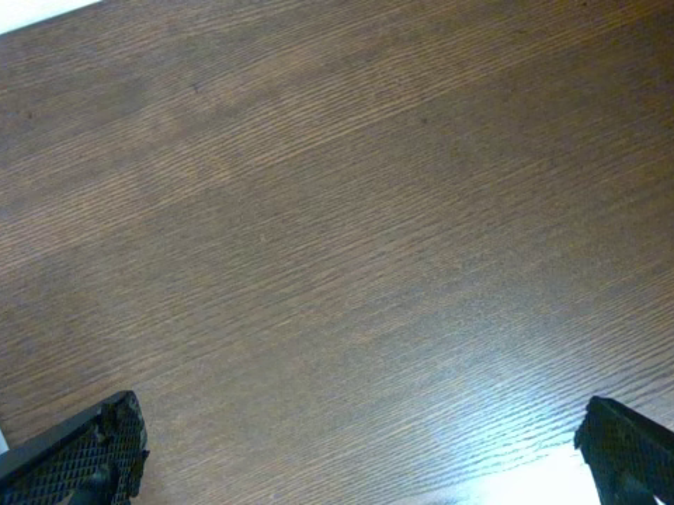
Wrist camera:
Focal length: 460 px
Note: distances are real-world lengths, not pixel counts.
Operator: Distance from the point at [332, 83] to the point at [413, 456]?
Robot: approx. 10.8 in
Operator: Distance from the point at [86, 357] to the point at [125, 445]?
Robot: approx. 10.2 in
Operator: Distance from the point at [134, 131] to the point at [214, 445]?
Robot: approx. 8.8 in
Operator: At what distance from the camera does the point at [125, 445] appear?
Robot: approx. 3.5 in
Operator: Check whether the distance from the camera to the point at [214, 445] is below 5.9 in. Reply YES or NO.
Robot: NO
Operator: how far away is the point at [332, 83] from the camera in this shot
Robot: approx. 13.0 in
Operator: Depth to the point at [134, 131], please.
Robot: approx. 12.7 in
